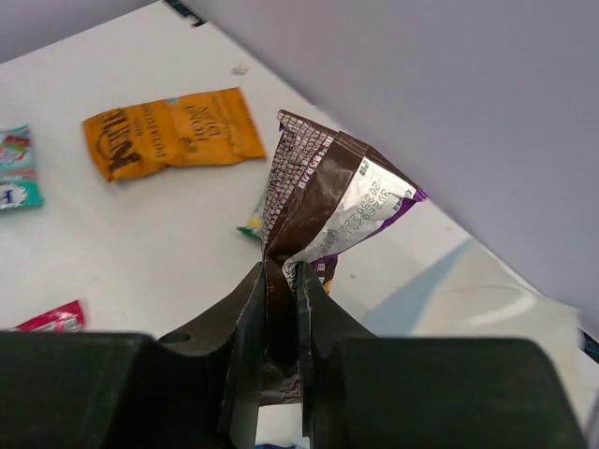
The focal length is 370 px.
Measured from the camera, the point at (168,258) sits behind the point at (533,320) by 20 cm.
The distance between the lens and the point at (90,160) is 59 cm.
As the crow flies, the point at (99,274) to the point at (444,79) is 56 cm.
